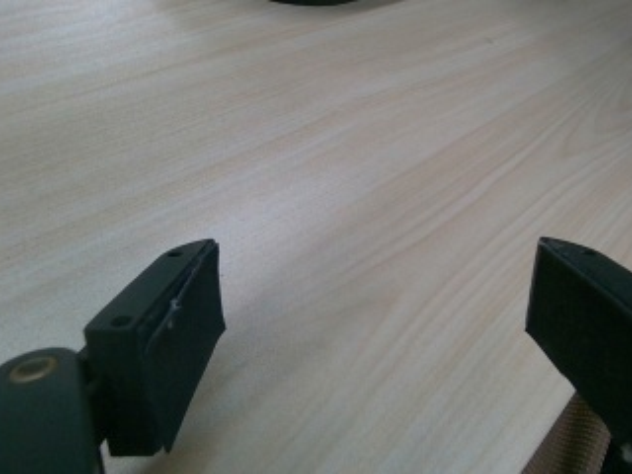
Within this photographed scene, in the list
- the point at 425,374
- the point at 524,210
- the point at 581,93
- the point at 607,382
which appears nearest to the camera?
the point at 607,382

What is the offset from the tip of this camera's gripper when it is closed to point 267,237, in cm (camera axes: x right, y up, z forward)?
(-3.1, 0.7, 3.6)

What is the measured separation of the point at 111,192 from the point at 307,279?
6.9 cm

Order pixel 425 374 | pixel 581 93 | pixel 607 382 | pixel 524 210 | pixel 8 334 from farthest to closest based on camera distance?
pixel 581 93 > pixel 524 210 > pixel 425 374 > pixel 8 334 > pixel 607 382

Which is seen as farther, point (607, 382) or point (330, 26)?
point (330, 26)

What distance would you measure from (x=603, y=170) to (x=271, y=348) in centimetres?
20.6

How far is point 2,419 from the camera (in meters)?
0.054

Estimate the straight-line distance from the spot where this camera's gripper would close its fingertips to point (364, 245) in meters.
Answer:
0.047

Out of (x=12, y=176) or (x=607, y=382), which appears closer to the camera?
(x=607, y=382)

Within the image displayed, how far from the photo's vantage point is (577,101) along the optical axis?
0.249 metres

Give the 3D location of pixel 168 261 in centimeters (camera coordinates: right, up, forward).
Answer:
(-2.8, -0.5, 8.4)

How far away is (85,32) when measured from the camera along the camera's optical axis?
16.4cm

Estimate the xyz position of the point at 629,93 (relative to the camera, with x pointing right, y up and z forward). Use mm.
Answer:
(206, 94, 272)

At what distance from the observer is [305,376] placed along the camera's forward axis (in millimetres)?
133

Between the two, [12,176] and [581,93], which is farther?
[581,93]

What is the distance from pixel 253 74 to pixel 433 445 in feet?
0.511

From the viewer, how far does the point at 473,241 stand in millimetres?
176

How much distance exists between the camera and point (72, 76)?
15.4cm

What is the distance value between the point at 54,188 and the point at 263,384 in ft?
0.289

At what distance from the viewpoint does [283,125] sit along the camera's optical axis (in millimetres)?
173

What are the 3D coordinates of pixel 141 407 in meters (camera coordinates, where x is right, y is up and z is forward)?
(-0.027, -0.026, 0.067)

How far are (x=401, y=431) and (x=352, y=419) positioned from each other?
0.056 ft

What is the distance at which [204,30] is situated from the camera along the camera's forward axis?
0.182 metres

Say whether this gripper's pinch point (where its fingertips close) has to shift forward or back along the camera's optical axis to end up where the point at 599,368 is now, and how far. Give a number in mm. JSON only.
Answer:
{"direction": "back", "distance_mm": 40}

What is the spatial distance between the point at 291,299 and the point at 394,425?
0.169ft

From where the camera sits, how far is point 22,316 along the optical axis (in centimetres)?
11.8

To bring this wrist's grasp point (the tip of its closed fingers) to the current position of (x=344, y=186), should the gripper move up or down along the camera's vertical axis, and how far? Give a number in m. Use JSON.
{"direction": "up", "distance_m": 0.027}
